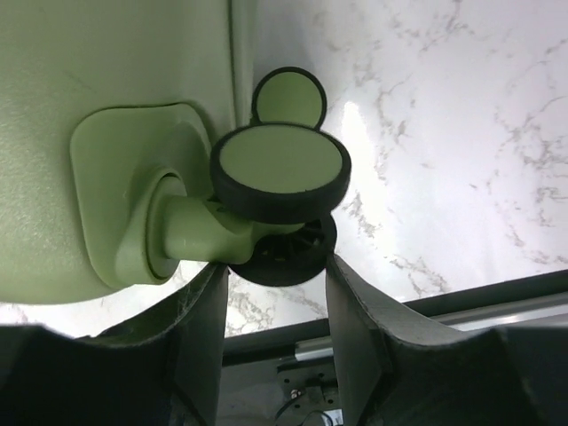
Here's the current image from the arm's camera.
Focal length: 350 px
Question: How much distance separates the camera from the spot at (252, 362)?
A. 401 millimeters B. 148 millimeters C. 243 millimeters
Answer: A

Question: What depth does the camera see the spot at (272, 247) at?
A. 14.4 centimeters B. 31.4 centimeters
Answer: A

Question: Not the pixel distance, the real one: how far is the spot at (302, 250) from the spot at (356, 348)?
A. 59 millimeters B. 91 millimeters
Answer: A

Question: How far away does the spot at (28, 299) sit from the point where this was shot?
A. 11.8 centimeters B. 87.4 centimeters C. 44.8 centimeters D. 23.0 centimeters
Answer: A

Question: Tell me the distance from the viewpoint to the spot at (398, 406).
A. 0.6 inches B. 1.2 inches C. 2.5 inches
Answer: C

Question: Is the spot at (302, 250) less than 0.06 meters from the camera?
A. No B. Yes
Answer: A

